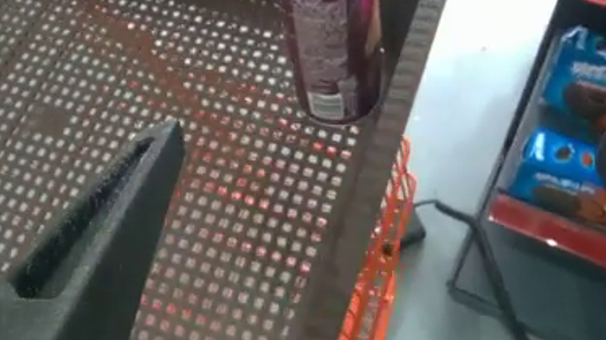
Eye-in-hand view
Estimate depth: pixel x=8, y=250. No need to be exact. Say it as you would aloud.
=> Forty centimetres.
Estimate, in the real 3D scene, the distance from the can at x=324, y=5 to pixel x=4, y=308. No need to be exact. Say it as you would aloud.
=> Twenty-two centimetres.
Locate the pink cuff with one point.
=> Not in the image.
